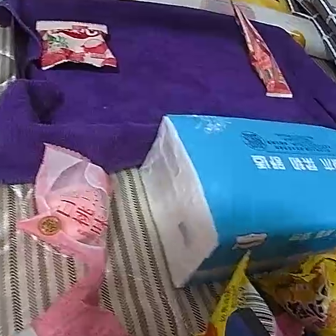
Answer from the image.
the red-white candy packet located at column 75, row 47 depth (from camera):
30.3 cm.
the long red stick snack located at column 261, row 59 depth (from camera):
39.0 cm.
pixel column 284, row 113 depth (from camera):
36.3 cm.
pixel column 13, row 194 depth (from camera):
21.1 cm.
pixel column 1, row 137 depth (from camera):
20.0 cm.
